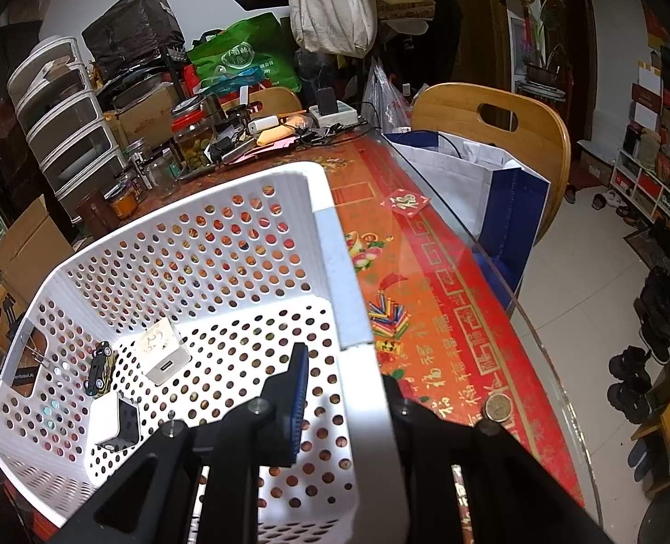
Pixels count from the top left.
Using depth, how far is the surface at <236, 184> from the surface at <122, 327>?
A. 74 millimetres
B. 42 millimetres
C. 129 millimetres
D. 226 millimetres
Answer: D. 226 millimetres
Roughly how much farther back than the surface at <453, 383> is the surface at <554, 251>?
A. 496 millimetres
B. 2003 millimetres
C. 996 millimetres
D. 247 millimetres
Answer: C. 996 millimetres
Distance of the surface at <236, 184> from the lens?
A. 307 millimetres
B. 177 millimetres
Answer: B. 177 millimetres
